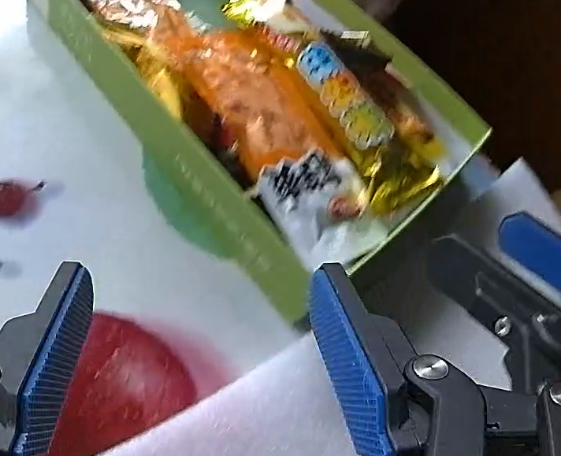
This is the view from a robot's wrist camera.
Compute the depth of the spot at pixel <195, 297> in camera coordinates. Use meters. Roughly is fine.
around 0.19 m
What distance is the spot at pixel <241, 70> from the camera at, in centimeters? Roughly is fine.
around 21 cm
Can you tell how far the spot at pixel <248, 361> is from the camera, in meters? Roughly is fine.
around 0.18 m
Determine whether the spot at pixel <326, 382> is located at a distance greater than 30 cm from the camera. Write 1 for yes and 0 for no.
0
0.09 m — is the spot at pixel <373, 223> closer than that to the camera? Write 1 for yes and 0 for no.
0
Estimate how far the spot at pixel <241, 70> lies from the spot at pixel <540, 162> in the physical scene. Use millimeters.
around 873 mm
